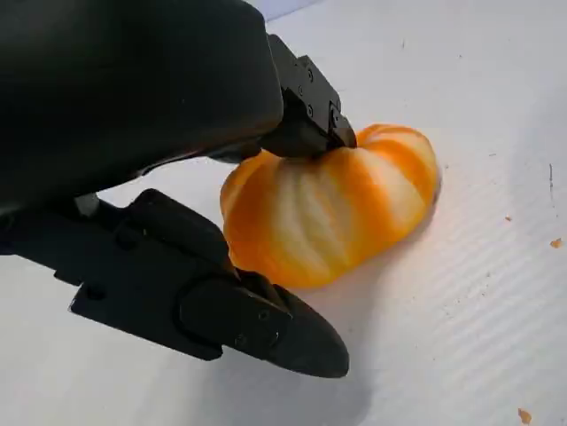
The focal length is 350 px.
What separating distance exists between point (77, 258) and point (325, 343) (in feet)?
0.227

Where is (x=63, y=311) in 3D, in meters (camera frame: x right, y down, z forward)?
(-0.164, 0.071, 0.251)

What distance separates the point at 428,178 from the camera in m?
0.157

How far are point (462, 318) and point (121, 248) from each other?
0.119 metres

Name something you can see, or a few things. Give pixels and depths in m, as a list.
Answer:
- small orange-and-white bread [333,214]: 0.143 m

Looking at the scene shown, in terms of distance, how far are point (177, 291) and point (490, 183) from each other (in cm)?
15.0

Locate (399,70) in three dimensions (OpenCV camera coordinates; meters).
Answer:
(0.083, -0.107, 0.259)

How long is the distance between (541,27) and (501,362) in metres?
0.217

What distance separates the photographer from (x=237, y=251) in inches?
6.13

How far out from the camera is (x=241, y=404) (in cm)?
14.6

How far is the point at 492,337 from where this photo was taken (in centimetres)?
12.1

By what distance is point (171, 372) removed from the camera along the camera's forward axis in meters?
0.173

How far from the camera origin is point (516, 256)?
136 mm

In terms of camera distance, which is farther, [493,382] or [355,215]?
[355,215]

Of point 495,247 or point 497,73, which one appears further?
point 497,73

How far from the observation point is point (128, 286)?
0.258 feet

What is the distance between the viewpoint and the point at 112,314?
0.258 ft

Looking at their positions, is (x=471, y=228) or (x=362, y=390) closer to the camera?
(x=362, y=390)
